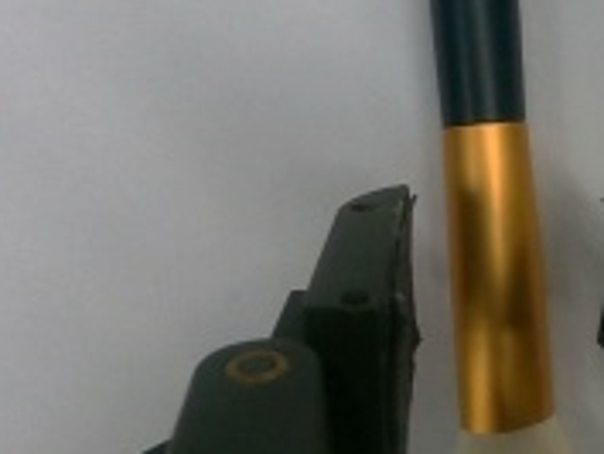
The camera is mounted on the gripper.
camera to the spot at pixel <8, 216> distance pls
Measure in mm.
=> 133
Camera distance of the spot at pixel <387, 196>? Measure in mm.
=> 105
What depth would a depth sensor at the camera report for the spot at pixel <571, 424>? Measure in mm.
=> 117
